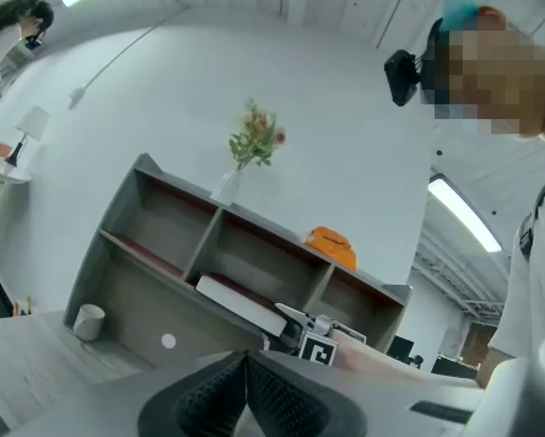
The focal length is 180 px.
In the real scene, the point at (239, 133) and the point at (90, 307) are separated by 73.4 cm, point to point.
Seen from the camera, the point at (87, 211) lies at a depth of 56.8 cm.
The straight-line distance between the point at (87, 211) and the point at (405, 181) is 134.6 cm.
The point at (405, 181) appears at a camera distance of 73.3 cm.
